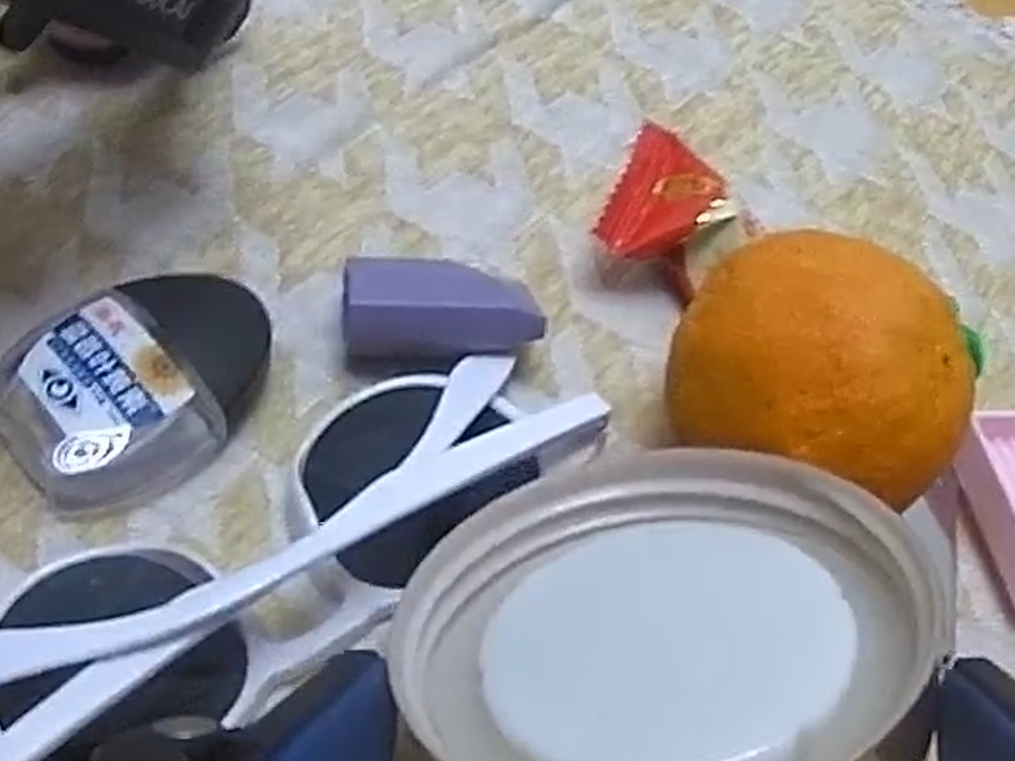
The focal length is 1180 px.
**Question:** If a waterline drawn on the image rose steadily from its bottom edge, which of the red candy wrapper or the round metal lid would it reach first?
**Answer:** the round metal lid

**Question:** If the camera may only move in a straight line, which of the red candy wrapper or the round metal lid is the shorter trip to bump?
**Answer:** the round metal lid

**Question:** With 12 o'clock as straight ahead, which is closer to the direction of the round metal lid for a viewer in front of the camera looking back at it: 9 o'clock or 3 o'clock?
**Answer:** 9 o'clock

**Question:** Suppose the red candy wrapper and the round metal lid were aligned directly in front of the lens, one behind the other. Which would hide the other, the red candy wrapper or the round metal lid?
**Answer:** the round metal lid

